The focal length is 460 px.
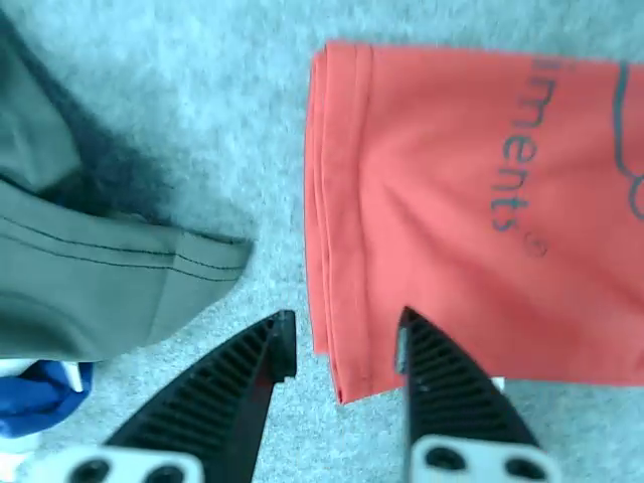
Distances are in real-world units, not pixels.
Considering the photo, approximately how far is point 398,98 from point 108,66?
0.386 ft

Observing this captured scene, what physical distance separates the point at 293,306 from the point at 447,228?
80 mm

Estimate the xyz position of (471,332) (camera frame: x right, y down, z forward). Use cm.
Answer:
(7.2, 4.3, 20.6)

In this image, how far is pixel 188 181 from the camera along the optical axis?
0.200 meters

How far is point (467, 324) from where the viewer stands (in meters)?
0.205

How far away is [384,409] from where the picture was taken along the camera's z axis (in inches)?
9.48

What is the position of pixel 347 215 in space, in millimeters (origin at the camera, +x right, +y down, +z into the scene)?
(16, -9, 200)

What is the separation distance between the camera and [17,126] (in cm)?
15.4

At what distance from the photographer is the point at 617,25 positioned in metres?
0.178

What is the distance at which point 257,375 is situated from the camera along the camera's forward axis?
10.3 cm

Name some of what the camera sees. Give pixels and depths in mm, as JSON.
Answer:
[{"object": "olive shirt", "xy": [82, 273], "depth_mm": 166}]

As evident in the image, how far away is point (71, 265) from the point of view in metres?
0.163

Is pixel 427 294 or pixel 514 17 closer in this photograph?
pixel 514 17

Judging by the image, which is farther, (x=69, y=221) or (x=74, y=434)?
(x=74, y=434)

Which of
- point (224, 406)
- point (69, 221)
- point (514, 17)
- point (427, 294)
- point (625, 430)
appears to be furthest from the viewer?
point (625, 430)

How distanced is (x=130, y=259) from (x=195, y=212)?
40 mm

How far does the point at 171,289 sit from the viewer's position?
0.191 meters

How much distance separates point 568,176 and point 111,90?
19.3cm
